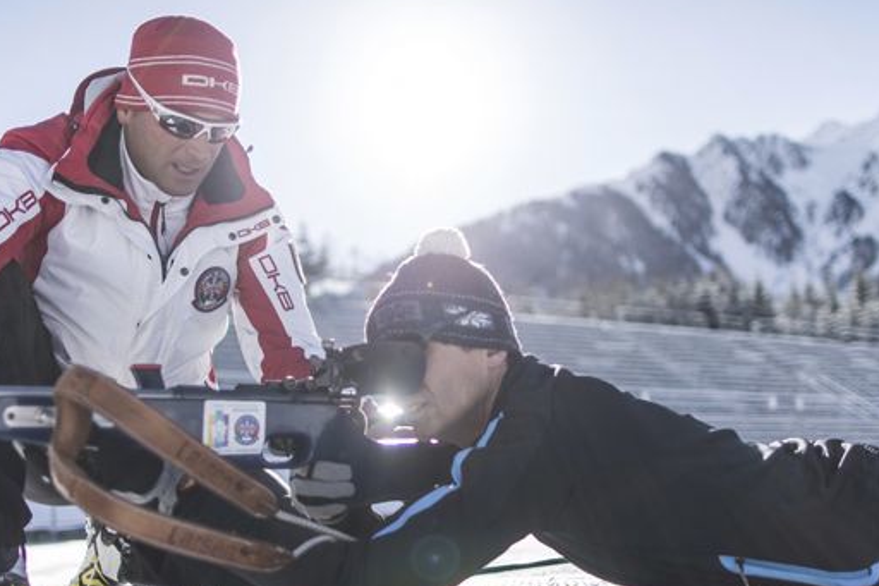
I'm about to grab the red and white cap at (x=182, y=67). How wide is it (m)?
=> 0.19 meters
